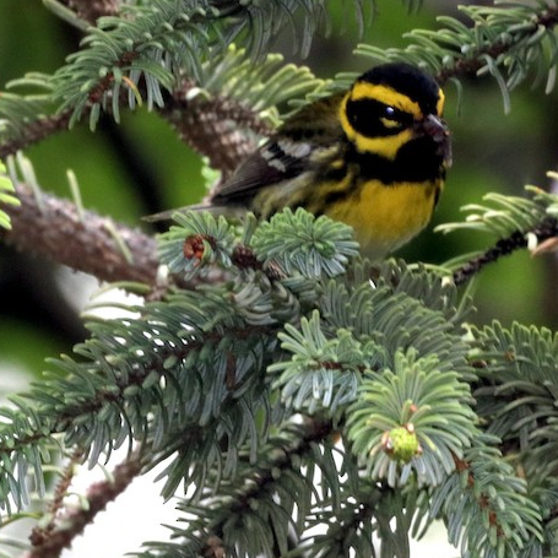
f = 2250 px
grip width for the bird at (352, 160): 0.059 m
